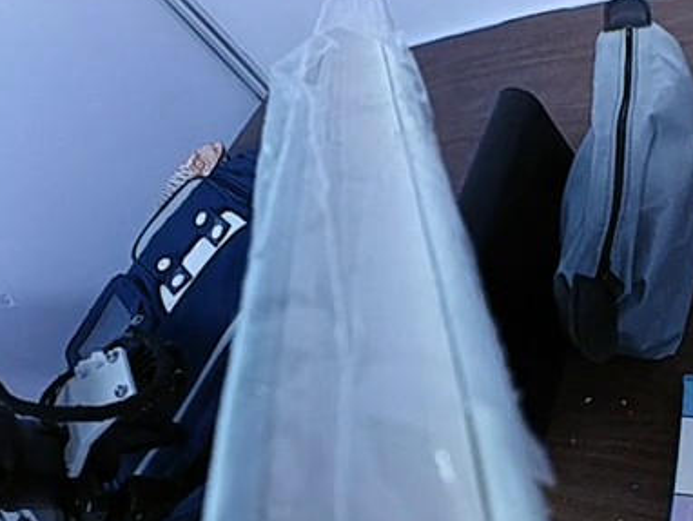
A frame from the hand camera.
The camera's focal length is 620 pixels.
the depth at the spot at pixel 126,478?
The spot at pixel 126,478 sits about 321mm away.

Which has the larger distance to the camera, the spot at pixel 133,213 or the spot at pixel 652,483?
The spot at pixel 133,213 is the farther one.

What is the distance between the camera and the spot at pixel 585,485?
I'd estimate 287mm.

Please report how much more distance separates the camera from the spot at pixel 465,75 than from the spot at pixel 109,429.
About 307mm further away.

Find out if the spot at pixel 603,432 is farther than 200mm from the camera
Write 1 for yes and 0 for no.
1

